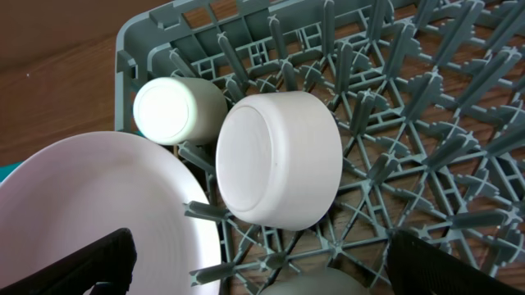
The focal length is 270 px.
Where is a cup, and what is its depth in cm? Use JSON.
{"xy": [280, 156], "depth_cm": 18.4}
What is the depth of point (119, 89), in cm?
25.9
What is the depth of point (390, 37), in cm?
30.4
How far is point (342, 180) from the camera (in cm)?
26.6
